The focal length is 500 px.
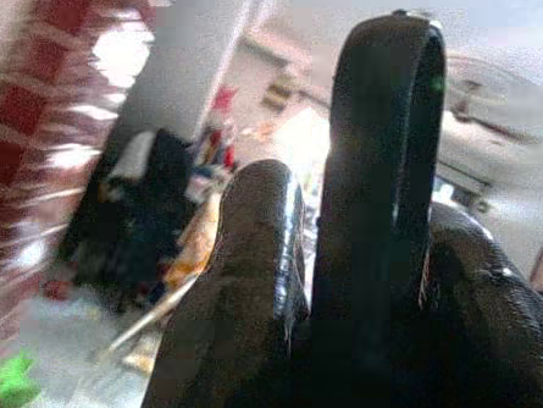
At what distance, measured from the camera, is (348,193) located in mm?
66

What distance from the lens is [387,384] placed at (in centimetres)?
6.5

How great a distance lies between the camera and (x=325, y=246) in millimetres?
67

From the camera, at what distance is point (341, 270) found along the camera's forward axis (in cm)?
6.5

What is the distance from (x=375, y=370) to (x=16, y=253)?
48.5 centimetres

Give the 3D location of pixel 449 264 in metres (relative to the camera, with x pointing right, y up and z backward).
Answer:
(0.026, -0.009, -0.073)

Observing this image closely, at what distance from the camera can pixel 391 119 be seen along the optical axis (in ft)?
0.210

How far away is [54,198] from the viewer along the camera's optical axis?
1.762 ft

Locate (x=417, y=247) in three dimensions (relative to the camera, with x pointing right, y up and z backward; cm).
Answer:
(2.0, -0.6, -6.7)

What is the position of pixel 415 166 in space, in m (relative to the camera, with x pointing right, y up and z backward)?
(0.020, 0.005, -0.069)

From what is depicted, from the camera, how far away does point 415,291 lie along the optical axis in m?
0.068

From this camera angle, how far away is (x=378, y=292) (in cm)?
6.4

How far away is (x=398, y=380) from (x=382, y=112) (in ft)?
0.115

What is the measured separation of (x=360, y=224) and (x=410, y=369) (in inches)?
0.82

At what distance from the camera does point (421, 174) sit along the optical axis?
0.069 meters
